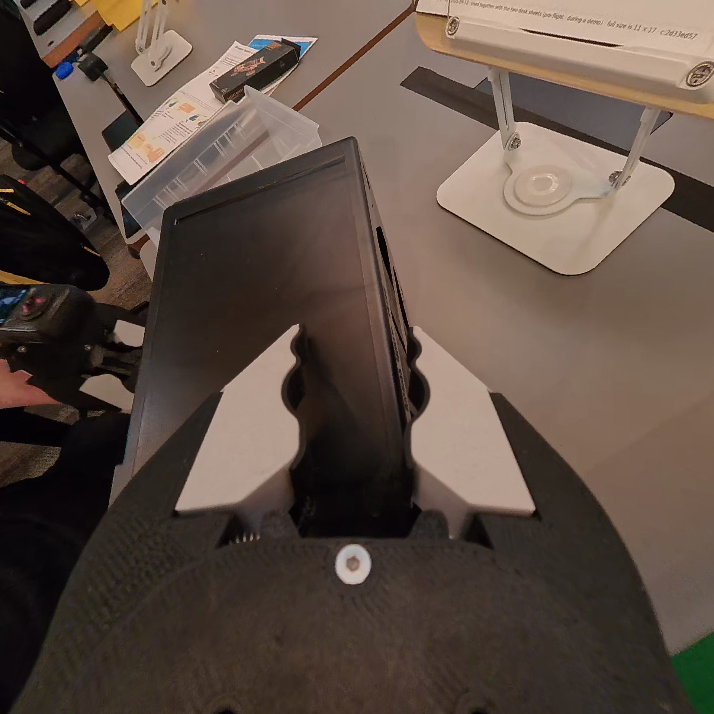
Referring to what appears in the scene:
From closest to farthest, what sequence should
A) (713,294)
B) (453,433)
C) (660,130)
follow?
(453,433) < (713,294) < (660,130)

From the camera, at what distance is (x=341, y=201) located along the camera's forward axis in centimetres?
18.4

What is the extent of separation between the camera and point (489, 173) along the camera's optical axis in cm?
41.0

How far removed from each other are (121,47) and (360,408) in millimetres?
1585

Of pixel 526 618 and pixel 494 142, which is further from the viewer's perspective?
pixel 494 142

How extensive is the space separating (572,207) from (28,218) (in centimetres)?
141.9

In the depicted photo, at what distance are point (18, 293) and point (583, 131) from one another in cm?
62.0

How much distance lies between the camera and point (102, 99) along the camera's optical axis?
91.0 centimetres

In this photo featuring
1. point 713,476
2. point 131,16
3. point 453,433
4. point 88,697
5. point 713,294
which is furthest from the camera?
point 131,16

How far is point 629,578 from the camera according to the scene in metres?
0.052

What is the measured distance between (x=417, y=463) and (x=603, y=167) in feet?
1.570

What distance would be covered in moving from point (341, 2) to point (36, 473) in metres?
2.154

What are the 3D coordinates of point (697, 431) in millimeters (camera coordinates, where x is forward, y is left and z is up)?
(262, -297, -65)

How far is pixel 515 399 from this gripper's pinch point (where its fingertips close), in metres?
0.239

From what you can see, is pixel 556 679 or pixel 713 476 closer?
pixel 556 679

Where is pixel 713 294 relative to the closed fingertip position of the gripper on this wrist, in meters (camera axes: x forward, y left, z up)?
(0.138, -0.346, 0.046)

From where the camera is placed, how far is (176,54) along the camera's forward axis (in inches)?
33.05

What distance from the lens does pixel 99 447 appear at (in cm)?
44.4

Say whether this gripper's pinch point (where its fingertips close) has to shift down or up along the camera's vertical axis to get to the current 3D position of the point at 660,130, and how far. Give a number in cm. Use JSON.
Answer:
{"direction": "up", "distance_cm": 25.7}

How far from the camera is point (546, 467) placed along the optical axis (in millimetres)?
70

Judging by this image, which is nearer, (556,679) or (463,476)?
(556,679)

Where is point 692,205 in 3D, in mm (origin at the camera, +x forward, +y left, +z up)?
(323, -362, 164)

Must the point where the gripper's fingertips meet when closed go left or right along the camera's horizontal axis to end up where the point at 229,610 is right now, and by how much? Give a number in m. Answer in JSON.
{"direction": "left", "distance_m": 0.019}

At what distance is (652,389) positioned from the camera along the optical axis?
0.281m

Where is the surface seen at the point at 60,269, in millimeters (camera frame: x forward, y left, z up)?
(1025, 1013, 298)

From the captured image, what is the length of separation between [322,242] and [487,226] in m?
0.298

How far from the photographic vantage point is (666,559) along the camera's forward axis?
242mm
